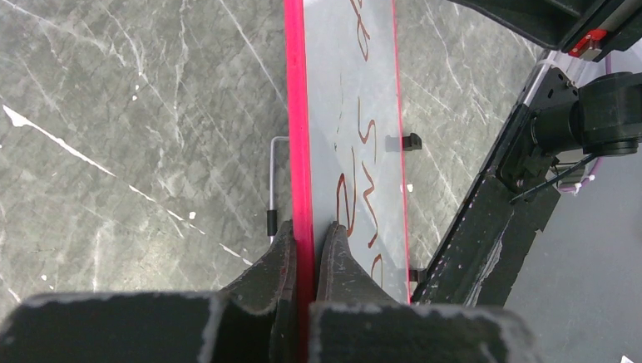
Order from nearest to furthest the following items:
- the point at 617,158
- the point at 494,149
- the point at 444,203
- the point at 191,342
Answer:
the point at 191,342, the point at 444,203, the point at 494,149, the point at 617,158

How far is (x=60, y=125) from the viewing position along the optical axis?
318 mm

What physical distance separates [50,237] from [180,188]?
11.1cm

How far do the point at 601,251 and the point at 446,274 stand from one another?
0.287 m

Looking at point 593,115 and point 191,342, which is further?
point 593,115

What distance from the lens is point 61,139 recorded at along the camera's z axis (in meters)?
0.317

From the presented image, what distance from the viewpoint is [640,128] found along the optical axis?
353 mm

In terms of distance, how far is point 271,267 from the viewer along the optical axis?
0.311 feet

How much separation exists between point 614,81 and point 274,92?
360mm

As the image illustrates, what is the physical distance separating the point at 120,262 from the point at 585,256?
1.972 feet

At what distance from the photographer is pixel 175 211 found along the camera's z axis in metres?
0.341

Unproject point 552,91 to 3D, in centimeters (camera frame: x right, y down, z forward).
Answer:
(33.3, -12.9, 50.4)

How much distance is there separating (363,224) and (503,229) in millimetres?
344

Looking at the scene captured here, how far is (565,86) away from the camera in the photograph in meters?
0.513

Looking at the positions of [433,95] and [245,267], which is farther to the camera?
[433,95]

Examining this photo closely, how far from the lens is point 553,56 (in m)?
0.515

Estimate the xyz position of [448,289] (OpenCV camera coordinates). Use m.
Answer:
(0.156, 0.132, 0.430)

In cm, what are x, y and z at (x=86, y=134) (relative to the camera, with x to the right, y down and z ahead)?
(-20.8, -4.1, 32.3)

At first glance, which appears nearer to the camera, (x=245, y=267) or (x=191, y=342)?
(x=191, y=342)

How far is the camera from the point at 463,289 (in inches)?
17.17

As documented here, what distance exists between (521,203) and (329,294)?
1.575 ft

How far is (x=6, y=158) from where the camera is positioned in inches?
12.00

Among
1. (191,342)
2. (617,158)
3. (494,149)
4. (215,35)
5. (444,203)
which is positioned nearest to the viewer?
(191,342)
